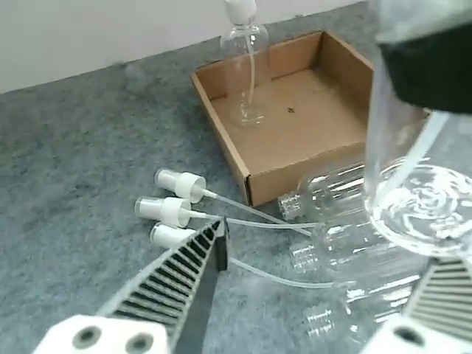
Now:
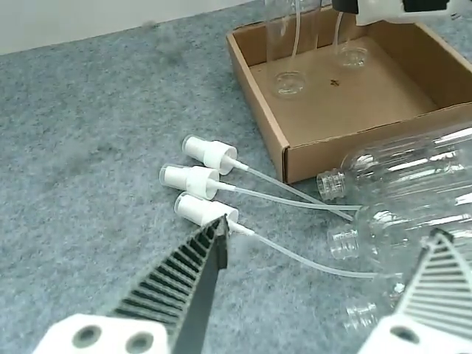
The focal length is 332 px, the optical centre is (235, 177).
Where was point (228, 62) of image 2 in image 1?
[195, 96]
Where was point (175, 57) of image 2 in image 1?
[144, 94]
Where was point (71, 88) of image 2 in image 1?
[47, 128]
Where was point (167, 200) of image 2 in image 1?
[143, 231]
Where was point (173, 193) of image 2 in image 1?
[149, 224]
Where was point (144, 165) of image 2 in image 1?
[120, 199]
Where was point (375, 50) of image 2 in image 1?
[325, 79]
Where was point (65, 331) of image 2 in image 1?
on the gripper
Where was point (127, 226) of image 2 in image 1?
[107, 258]
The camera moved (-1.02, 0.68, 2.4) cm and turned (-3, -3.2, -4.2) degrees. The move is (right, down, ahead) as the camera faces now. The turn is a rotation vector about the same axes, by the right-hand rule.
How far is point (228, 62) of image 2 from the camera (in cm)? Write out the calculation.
Same point in image 1: (195, 96)
Lens distortion: small
With the camera's turn undone = (195, 96) rotated by (3, 3.2, 4.2) degrees = (220, 76)
Parallax in y = 76 - 62 = 14 px
Pixels from centre = 76 - 177 = -101 px
Depth = (focal length * move down - pixels from centre * move ahead) / parallax = (332 * 0.68 - (-101) * 2.4) / 14 = (225.76 - (-242.4)) / 14 = 468.16 / 14 = 33.4 cm
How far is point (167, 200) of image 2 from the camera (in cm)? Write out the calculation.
Same point in image 1: (143, 231)
Lens distortion: small
With the camera's turn undone = (143, 231) rotated by (3, 3.2, 4.2) degrees = (160, 207)
Parallax in x = 160 - 167 = -7 px, too small to triangulate
Estimated depth: about 25.1 cm
